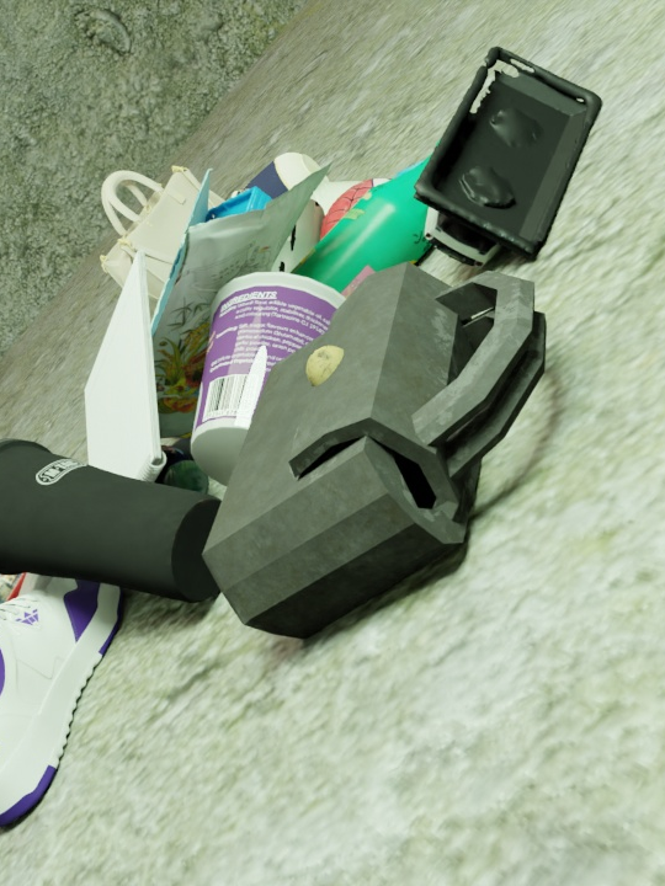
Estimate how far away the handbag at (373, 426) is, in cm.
61.6
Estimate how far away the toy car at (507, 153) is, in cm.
80.7
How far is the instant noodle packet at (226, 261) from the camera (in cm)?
90.2
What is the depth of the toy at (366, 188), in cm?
98.1
